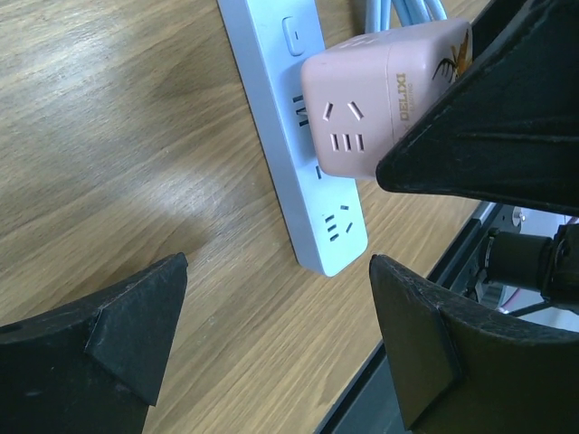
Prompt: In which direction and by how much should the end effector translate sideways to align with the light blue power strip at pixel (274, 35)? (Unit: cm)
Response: 0.2cm left, roughly.

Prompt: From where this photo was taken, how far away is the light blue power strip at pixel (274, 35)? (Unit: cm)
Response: 17.0cm.

